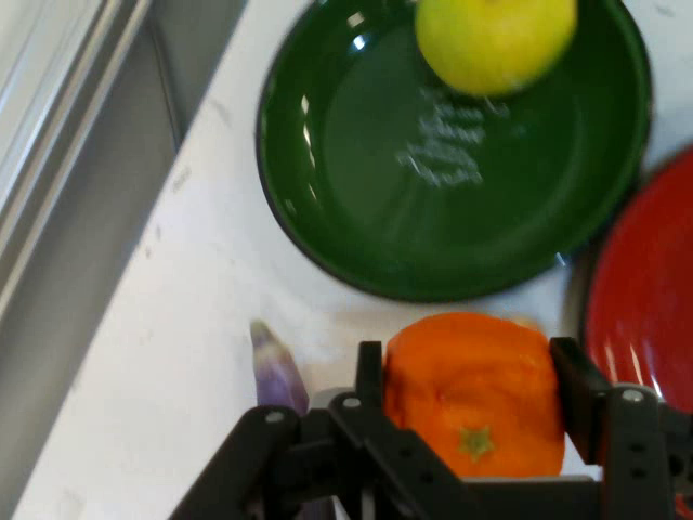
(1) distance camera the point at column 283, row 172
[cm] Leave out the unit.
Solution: 41
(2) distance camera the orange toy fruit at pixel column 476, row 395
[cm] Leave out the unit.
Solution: 16
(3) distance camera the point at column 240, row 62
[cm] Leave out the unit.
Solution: 45
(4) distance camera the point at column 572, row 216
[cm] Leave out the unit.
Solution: 36
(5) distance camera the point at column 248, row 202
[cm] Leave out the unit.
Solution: 44
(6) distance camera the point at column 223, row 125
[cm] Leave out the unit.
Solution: 45
